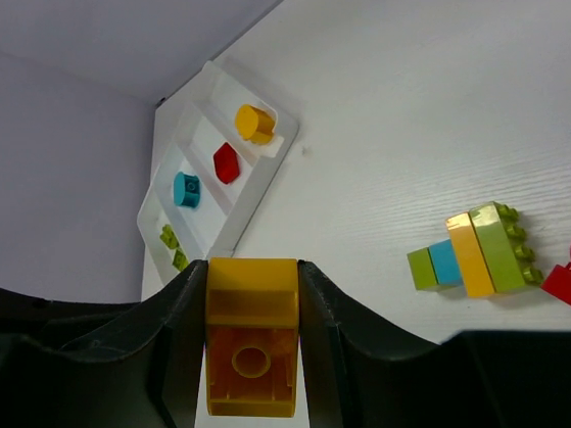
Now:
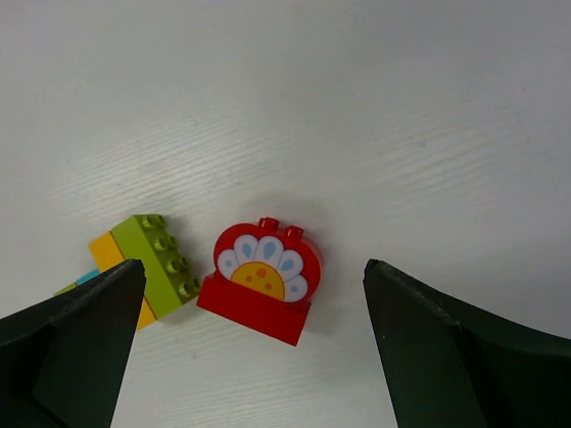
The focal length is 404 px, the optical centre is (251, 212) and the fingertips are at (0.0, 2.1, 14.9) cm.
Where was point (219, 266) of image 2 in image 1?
out of view
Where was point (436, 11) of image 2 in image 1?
out of view
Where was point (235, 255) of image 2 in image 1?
out of view
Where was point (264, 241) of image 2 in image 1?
out of view
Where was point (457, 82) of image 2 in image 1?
out of view
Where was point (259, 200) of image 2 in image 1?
out of view
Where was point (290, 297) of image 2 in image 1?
out of view
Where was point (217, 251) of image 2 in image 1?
out of view
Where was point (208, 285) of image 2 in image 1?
[559, 273]
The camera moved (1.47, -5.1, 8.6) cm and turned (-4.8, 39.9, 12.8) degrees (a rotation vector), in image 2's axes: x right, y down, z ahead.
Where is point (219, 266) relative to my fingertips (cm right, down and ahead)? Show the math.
In image 1: out of view, so can't triangulate
Estimated depth: about 23.5 cm
Right of the camera = (x - centre x) * depth / focal length = (219 - 251) * 23.5 / 404 = -1.9 cm
Down from the camera = (y - centre y) * depth / focal length = (266 - 212) * 23.5 / 404 = 3.1 cm
Offset = (right, down, depth) - fingertips = (-1.9, 3.1, 23.5) - (0.0, 2.1, 14.9) = (-1.9, 1.0, 8.6) cm
Is that point where the fingertips would close? no
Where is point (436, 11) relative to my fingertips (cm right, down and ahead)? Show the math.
In image 1: out of view, so can't triangulate
Estimated depth: about 23.2 cm
Right of the camera: about 10.8 cm
Down from the camera: about -11.7 cm
Offset = (right, down, depth) - fingertips = (10.8, -11.7, 23.2) - (0.0, 2.1, 14.9) = (10.8, -13.8, 8.3) cm
Is that point where the fingertips would close? no
